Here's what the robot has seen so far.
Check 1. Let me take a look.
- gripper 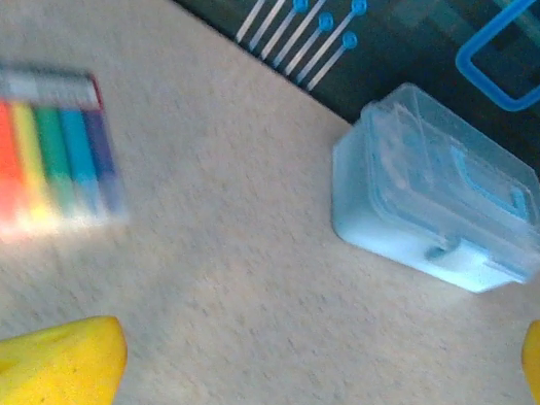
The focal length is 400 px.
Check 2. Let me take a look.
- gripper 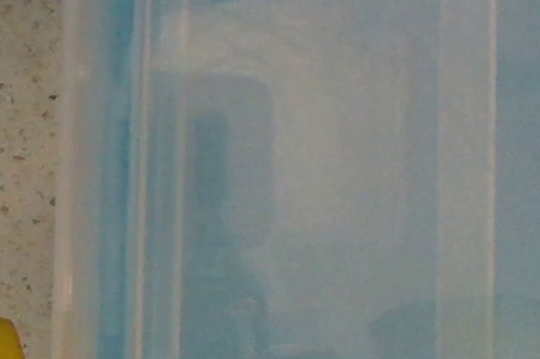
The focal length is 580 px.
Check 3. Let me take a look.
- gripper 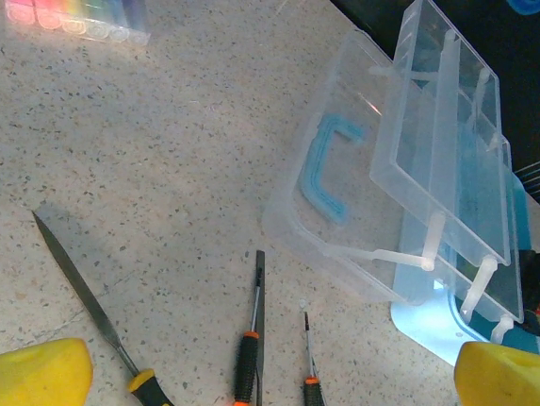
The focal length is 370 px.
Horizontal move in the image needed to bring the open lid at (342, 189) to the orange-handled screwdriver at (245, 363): left.
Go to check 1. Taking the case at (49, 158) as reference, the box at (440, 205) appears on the right side in the photo.
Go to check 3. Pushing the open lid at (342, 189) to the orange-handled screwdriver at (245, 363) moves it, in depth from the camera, closer
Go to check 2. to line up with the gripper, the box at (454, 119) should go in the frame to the left.
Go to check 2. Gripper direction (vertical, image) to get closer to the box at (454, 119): up.
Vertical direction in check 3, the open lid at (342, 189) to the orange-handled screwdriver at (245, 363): down.
